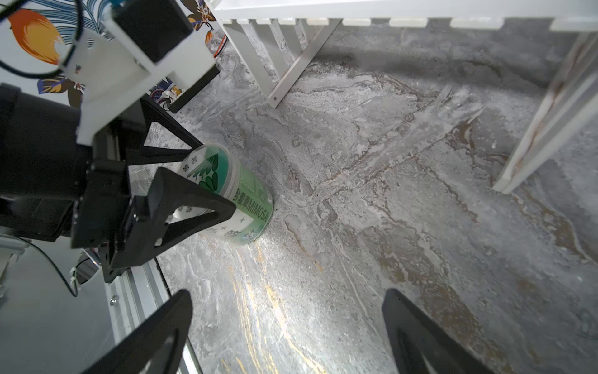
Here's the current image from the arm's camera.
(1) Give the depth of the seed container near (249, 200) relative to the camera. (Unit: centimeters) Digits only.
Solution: 22.0
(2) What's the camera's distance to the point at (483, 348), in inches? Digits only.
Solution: 5.6
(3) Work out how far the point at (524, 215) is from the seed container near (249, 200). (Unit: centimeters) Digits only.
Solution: 23.2
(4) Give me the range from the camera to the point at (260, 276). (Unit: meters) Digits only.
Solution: 0.230
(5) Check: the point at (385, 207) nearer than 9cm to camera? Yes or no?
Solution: No.
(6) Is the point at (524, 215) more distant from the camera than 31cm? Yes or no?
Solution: No.
